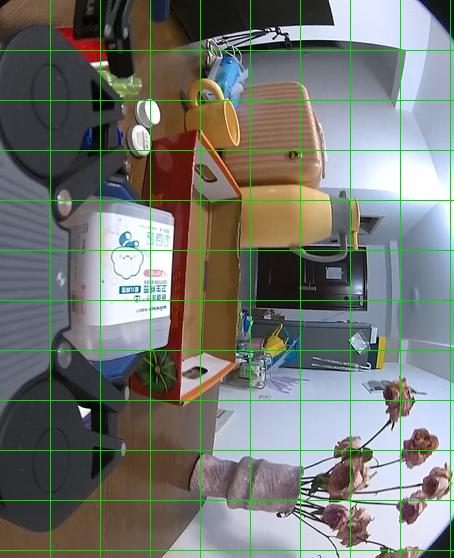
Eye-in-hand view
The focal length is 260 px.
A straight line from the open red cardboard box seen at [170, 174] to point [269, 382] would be 225 cm long.
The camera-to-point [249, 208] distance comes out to 52 cm.
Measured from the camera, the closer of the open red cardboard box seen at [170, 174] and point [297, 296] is the open red cardboard box seen at [170, 174].
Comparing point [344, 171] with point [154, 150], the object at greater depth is point [344, 171].
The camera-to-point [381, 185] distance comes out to 223 cm.
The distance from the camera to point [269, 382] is 217 cm.
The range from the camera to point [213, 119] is 39 cm.
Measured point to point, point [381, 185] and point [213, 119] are 281 cm apart.
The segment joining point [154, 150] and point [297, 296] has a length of 459 cm.
